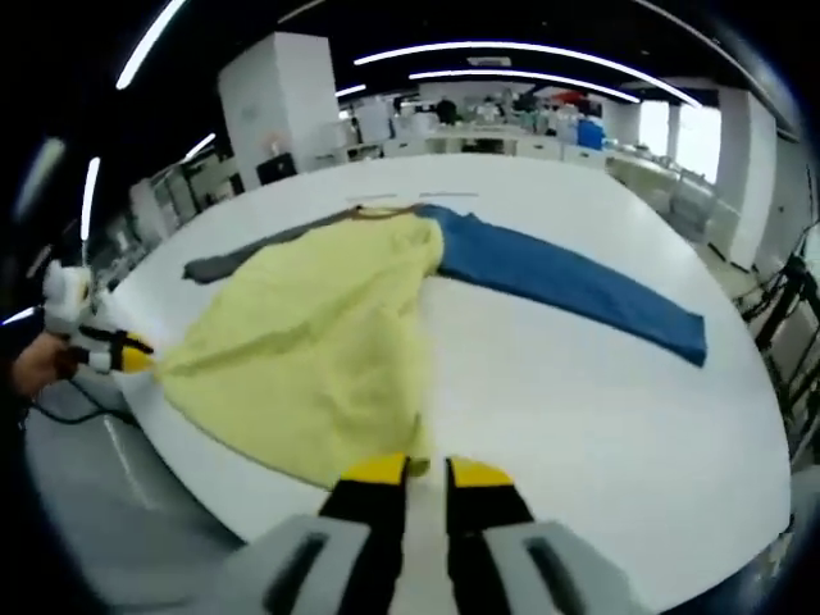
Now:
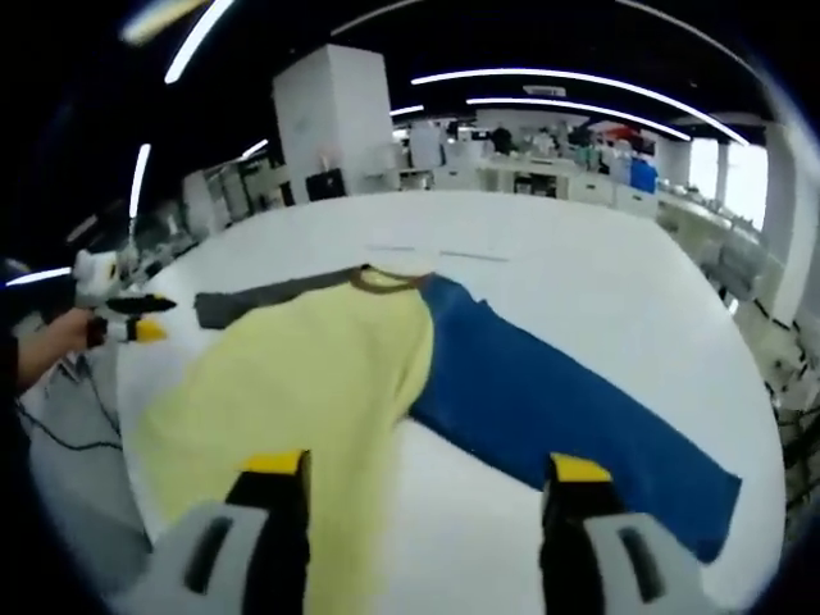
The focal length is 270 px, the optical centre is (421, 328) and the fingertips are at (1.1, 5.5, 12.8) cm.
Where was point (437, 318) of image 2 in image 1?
[438, 224]
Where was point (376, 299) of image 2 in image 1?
[379, 222]
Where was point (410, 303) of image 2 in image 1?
[411, 220]
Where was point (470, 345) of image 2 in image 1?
[470, 236]
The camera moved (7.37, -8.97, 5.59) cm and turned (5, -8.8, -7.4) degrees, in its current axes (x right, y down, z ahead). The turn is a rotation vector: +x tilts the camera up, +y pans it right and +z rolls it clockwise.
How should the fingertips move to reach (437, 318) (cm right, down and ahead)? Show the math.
In image 1: (438, 224)
Lens distortion: too large to triangulate
Depth ≈ 28.2 cm
Right of the camera = (x - centre x) · depth / focal length = (437 - 421) · 28.2 / 270 = 1.7 cm
Down from the camera = (y - centre y) · depth / focal length = (318 - 328) · 28.2 / 270 = -1.0 cm
Offset = (right, down, depth) - fingertips = (1.7, -1.0, 28.2) - (1.1, 5.5, 12.8) = (0.6, -6.5, 15.4) cm
Is that point where the fingertips would close? no
